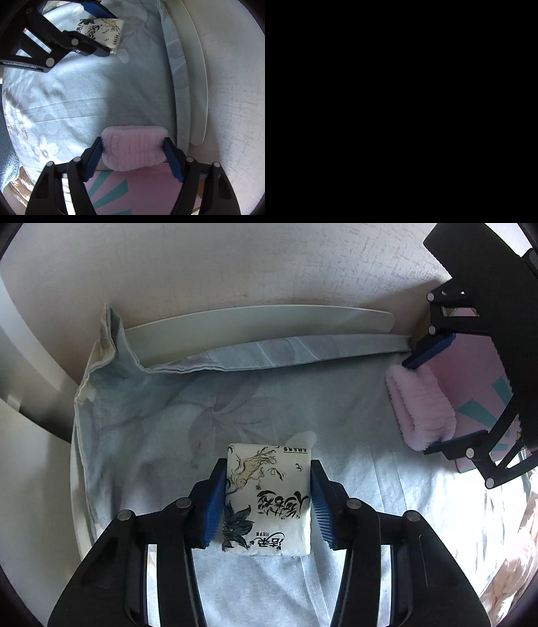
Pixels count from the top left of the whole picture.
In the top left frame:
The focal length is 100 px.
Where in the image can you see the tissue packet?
(102,28)

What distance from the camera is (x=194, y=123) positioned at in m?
0.14

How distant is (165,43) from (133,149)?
0.15 meters

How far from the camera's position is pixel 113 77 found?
12.1 cm

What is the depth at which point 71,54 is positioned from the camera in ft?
0.35

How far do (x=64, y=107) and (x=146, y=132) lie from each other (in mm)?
112

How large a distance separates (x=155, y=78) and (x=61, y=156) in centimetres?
19.3

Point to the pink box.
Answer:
(132, 190)

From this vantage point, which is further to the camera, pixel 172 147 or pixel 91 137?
pixel 91 137

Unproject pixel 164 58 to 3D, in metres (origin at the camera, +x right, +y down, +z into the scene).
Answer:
(0.046, -0.074, 0.124)

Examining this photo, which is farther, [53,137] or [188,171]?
[53,137]

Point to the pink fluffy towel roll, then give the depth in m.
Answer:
(134, 147), 0.108 m

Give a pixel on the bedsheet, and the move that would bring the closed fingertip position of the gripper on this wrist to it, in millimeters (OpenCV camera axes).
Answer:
(99, 82), offset (-41, -72, -9)

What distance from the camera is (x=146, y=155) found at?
0.11 meters

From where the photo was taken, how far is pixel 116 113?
12.8 centimetres

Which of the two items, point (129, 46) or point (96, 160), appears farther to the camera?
point (129, 46)

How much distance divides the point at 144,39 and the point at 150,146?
5.63 inches

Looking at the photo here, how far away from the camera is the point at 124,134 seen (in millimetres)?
106

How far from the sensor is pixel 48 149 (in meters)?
0.12

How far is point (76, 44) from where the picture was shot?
0.228ft

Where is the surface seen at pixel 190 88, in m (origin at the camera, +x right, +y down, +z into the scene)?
(0.092, -0.035, 0.136)
